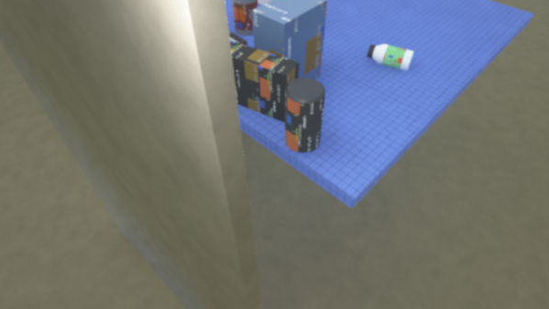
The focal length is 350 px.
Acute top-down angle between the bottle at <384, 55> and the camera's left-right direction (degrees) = 28
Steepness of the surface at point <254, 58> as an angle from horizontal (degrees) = 1
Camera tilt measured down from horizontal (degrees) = 48
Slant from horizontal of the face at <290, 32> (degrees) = 90
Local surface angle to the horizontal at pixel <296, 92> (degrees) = 1
